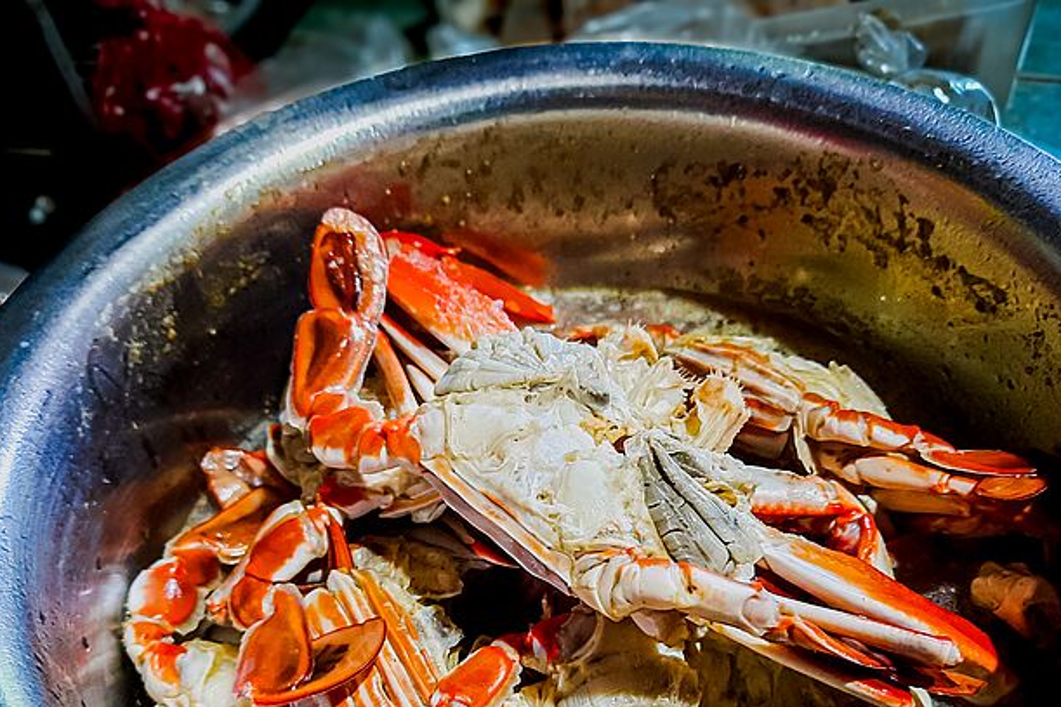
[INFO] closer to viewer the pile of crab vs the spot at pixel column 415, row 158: The pile of crab.
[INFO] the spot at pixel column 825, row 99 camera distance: 410 mm.
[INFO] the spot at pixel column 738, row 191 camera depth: 428 mm.
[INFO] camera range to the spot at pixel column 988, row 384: 410 mm.
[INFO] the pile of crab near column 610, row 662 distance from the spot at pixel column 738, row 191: 137 mm.
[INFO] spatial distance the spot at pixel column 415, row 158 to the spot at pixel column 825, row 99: 105 mm.
